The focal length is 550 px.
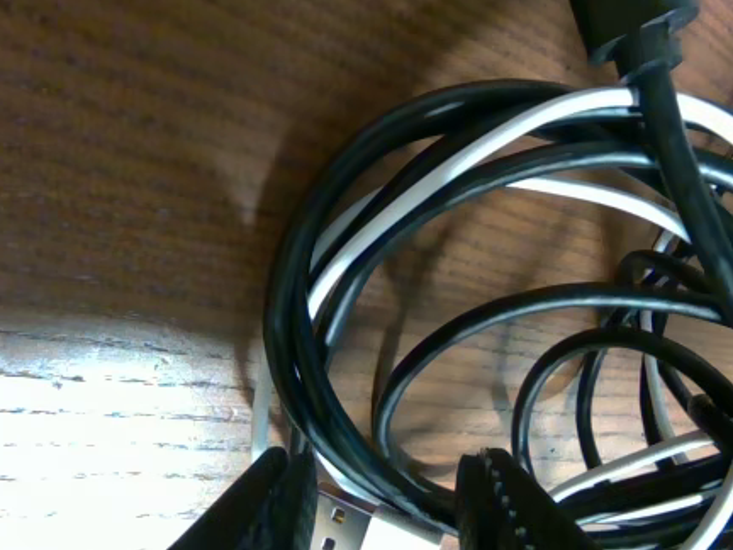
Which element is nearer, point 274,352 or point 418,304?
point 274,352

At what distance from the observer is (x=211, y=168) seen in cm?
9.2

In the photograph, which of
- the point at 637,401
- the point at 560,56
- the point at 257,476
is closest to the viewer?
the point at 257,476

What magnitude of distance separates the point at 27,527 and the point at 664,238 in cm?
16.5

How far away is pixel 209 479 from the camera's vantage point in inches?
4.64

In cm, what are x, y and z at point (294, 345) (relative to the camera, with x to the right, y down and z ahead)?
(-1.3, 1.3, 9.9)

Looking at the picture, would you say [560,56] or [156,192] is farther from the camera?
[560,56]

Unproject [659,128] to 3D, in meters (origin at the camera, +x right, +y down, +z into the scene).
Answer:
(0.042, -0.021, 0.077)

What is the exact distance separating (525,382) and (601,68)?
0.249 feet

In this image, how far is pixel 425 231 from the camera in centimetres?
11.8

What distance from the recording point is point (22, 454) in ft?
0.32

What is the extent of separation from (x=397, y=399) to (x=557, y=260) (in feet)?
0.18

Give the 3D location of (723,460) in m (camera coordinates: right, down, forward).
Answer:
(0.065, 0.034, 0.097)

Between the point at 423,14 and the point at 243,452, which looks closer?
the point at 423,14

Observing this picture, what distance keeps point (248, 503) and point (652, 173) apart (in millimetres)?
80

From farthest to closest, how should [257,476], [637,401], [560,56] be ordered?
[637,401] > [560,56] > [257,476]

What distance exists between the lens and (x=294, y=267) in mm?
96

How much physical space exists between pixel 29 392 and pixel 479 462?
7.6cm

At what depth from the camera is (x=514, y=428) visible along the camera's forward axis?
0.15 meters

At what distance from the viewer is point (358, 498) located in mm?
109

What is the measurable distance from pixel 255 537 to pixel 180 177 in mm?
56

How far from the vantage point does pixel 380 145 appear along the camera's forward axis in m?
0.09

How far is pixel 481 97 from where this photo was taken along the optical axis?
91 millimetres
